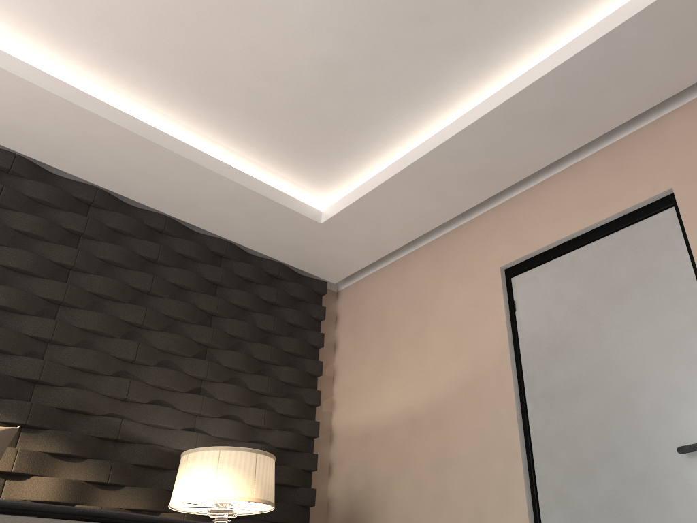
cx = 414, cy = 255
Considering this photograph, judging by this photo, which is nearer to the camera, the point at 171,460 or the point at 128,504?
the point at 128,504

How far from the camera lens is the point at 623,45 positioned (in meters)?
2.55

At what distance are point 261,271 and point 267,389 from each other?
2.54 ft

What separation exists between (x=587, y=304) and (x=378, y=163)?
1.41 metres

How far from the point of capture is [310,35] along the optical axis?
2681mm

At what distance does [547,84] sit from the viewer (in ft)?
8.94

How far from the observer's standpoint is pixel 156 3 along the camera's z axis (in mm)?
2521

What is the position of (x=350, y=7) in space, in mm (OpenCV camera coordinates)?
(-273, -1062, 2562)

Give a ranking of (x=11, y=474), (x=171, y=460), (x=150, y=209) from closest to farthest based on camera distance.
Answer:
(x=11, y=474) < (x=171, y=460) < (x=150, y=209)

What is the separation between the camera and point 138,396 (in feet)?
9.91

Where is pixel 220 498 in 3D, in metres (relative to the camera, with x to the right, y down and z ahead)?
(-0.82, 1.03, 2.54)

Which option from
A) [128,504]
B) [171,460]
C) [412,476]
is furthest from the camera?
[412,476]

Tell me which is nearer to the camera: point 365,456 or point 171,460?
point 171,460

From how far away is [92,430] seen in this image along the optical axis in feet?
9.27

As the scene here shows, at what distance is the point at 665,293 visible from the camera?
2.65 meters

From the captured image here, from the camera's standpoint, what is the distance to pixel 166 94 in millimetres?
2962

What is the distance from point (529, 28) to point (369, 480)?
2.59 m

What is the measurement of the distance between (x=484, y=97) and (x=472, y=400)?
1571 millimetres

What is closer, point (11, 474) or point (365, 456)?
point (11, 474)

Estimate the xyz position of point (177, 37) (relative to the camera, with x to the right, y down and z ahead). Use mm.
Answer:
(-1058, -972, 2675)

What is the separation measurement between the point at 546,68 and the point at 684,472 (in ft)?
5.84

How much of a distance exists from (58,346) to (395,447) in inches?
71.6

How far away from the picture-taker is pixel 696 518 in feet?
7.38
